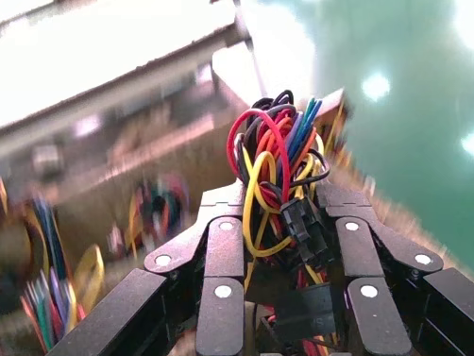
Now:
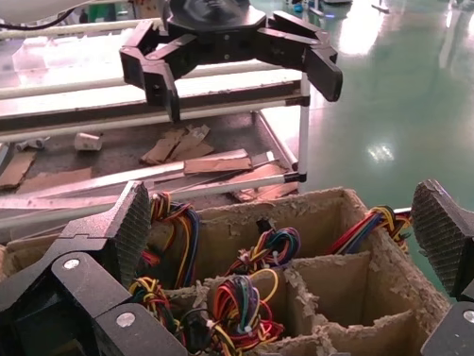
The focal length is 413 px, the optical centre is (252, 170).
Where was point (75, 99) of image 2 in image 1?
out of view
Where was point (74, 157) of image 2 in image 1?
[37, 183]
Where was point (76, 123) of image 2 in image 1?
[1, 142]
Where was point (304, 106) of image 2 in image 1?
[249, 45]
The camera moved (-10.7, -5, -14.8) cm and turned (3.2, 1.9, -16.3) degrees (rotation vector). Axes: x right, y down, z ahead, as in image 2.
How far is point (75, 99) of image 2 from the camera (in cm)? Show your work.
In image 1: out of view, so can't triangulate
Depth ≈ 108.1 cm
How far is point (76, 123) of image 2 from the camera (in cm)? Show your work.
In image 1: (1, 142)
Lens distortion: small
Without the rotation = (1, 142) rotated by (-3.2, -1.9, 16.3) degrees = (-1, 92)
Shift in x = -1 − 76 = -77 px
Pixels from centre = -1 − 252 = -253 px
Depth = (focal length × move right − pixels from centre × move ahead) ÷ shift = (413 × (-10.7) − (-253) × (-14.8)) ÷ (-77) = (-4419.1 − 3744.4) ÷ (-77) = -8163.5 ÷ (-77) = 106.0 cm
